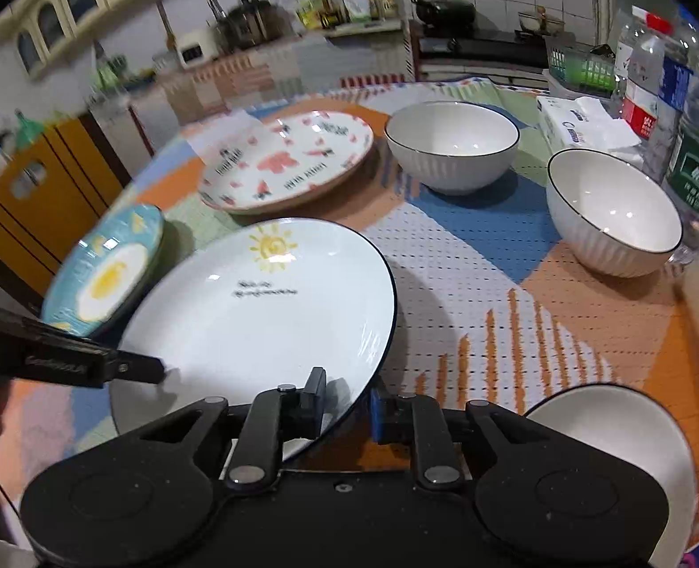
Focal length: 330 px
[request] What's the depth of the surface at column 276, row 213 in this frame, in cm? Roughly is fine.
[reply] 31 cm
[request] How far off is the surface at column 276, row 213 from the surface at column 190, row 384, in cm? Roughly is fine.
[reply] 19 cm
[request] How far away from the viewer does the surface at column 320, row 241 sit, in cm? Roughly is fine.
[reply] 22 cm
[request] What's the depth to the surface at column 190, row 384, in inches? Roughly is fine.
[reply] 7 in
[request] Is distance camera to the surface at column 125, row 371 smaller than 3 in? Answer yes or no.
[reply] no
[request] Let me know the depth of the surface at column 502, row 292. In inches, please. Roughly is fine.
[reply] 8 in
